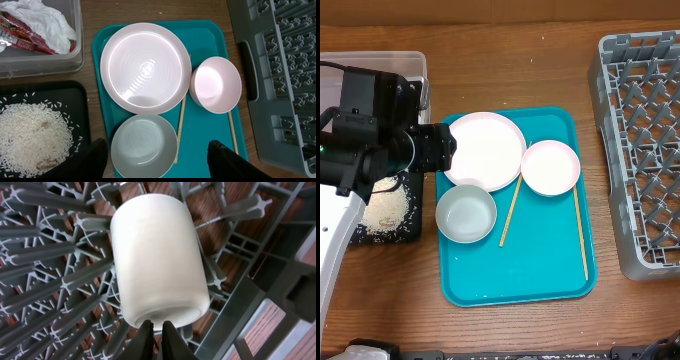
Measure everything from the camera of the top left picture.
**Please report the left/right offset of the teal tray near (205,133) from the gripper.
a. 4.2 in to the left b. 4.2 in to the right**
b

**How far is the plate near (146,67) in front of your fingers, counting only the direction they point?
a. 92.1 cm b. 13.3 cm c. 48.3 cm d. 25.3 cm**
d

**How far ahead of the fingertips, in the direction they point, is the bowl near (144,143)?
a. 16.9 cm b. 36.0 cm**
a

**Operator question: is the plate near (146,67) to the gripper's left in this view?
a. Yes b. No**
a

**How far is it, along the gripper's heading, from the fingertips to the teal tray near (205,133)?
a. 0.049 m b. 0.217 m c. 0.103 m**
b

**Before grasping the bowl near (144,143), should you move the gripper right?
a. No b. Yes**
a

